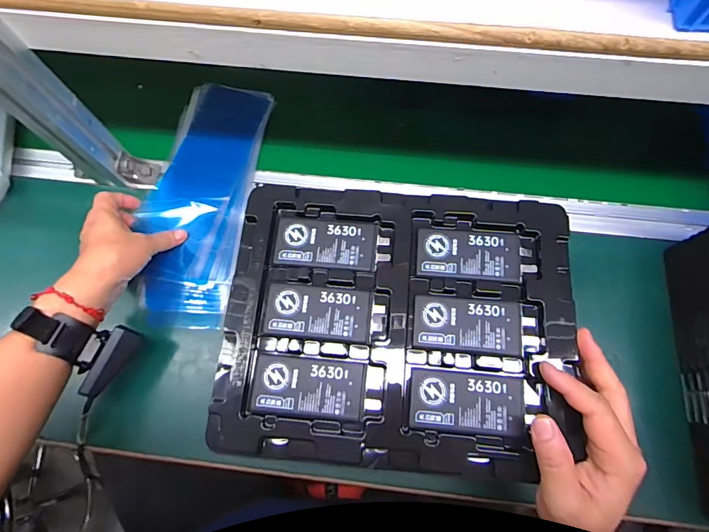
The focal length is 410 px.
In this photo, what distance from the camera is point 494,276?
337 millimetres

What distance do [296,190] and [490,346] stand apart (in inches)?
8.25

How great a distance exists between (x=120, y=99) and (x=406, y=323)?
0.509m

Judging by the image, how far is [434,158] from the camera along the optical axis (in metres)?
0.726

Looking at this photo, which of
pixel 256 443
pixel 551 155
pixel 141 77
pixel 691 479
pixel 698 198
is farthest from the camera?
pixel 551 155

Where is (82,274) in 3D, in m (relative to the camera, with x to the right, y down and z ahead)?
(-0.254, 0.008, 0.389)

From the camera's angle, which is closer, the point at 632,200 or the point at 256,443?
the point at 256,443

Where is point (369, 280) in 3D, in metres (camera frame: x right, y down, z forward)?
(0.013, 0.012, 0.342)

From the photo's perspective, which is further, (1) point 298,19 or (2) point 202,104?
(2) point 202,104

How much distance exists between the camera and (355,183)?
521mm

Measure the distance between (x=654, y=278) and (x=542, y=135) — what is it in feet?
0.930

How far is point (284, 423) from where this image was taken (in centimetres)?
30.9

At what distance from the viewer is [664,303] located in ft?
1.513

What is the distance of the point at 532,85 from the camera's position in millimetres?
595

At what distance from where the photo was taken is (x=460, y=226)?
359 mm

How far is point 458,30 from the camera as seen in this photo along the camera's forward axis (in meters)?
0.303

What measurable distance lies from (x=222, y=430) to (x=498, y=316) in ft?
0.748

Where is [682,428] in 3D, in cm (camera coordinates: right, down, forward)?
(33.2, 16.4, 41.7)

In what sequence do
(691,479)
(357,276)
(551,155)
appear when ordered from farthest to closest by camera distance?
(551,155) > (691,479) > (357,276)

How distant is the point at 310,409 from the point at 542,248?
0.226 meters

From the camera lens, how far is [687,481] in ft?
1.332

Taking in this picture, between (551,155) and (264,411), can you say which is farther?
(551,155)

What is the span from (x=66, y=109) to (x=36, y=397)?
0.899 ft
